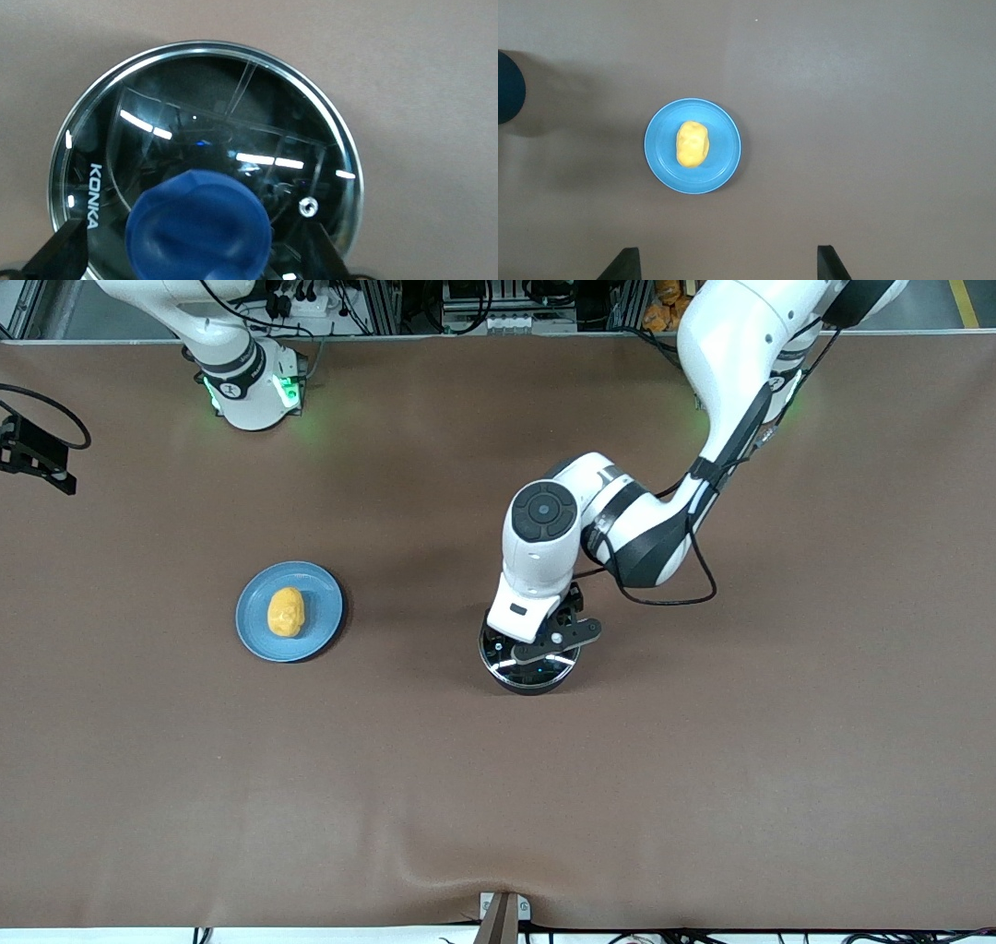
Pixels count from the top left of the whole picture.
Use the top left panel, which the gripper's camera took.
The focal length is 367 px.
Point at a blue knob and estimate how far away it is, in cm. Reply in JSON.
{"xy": [195, 242], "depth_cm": 15.7}
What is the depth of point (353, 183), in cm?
19.5
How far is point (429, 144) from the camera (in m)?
0.287
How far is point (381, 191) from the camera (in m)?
0.291
